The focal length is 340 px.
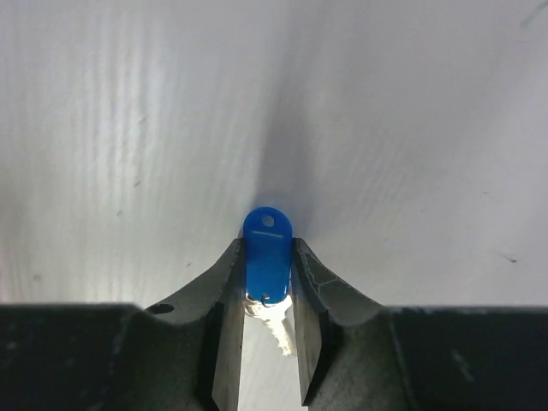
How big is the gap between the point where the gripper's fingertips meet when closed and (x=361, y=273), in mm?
49

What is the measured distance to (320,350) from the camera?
0.067 metres

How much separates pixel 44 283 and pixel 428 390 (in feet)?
0.566

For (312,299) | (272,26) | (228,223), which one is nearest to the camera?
(312,299)

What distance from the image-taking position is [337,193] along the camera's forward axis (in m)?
0.144

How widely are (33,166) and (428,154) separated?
16.0cm

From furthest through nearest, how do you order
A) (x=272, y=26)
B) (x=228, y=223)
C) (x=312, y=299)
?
(x=228, y=223) > (x=272, y=26) > (x=312, y=299)

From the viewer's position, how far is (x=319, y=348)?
0.069 meters

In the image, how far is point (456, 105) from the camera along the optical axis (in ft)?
0.432

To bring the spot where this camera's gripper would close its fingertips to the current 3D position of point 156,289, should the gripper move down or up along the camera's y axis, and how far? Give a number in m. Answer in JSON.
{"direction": "down", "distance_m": 0.023}

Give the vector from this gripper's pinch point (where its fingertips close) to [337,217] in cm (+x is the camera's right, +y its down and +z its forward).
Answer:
(3.0, -1.2, 0.0)

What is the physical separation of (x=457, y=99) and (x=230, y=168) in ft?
0.309

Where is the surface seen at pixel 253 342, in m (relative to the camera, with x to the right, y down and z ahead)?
(-0.011, 0.072, 0.177)

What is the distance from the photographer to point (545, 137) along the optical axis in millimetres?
140

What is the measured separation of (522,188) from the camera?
0.149 meters

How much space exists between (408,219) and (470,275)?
50 millimetres

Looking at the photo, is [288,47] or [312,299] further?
[288,47]

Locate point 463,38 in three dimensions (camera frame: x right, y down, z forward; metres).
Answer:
(0.070, -0.062, 0.122)

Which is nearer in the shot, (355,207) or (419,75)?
(419,75)

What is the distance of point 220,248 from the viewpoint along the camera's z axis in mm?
152

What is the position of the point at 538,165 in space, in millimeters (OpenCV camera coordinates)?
(116, -18, 145)

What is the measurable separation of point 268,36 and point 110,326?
112 mm

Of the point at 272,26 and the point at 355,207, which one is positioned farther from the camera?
the point at 355,207

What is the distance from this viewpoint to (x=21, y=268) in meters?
0.149

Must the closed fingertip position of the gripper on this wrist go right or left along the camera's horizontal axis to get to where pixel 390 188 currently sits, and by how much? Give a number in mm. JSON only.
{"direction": "right", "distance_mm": 52}

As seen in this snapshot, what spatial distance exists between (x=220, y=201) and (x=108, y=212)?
0.048m

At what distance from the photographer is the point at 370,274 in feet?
0.535
